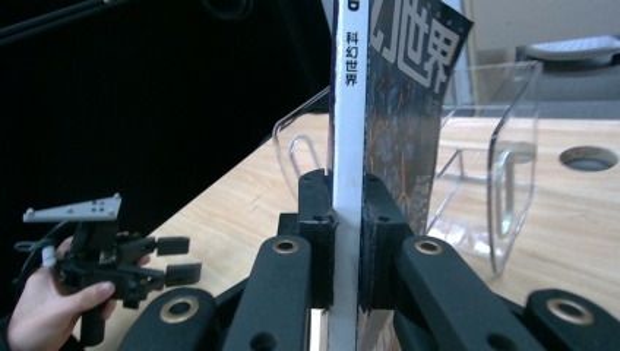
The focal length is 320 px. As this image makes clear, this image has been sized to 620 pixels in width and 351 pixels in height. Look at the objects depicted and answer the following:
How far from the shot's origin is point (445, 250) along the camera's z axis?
0.07 metres

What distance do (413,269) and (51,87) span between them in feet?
4.46

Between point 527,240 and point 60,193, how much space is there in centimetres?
134.5

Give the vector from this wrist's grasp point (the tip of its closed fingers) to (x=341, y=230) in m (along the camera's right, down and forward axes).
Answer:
(-0.001, 0.008, -0.030)

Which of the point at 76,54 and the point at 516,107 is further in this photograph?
the point at 76,54

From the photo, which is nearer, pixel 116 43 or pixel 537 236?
pixel 537 236

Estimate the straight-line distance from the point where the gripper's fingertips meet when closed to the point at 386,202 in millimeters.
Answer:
28

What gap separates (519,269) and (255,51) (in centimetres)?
167.3

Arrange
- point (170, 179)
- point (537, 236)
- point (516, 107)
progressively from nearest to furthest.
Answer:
point (516, 107) → point (537, 236) → point (170, 179)

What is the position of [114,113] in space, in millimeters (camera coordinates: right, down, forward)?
(-748, -238, 1214)

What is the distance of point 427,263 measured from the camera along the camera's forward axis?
0.07 m

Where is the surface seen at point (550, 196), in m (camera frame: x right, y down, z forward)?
(0.256, 0.023, 0.335)

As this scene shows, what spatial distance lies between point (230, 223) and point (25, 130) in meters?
0.95

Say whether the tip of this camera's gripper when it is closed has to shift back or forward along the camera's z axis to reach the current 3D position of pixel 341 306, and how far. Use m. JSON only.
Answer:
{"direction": "back", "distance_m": 0.030}

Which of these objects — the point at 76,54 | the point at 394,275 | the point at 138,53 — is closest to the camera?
the point at 394,275

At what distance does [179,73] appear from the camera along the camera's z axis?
1.41 m

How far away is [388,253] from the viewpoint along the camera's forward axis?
0.08m

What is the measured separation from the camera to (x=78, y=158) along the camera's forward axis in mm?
1134

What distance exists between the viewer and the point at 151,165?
1.35 meters

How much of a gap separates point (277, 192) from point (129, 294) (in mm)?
264

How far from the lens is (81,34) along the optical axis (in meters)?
1.10

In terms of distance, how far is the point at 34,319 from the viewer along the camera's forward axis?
1.023 feet

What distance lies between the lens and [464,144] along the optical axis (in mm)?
458

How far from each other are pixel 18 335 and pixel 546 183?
0.57 metres

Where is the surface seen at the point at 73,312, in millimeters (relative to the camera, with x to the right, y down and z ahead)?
(-238, 139, 319)

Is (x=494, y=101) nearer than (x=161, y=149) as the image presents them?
Yes

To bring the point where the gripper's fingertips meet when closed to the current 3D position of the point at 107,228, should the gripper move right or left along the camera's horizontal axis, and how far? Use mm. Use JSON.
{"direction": "left", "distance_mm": 230}
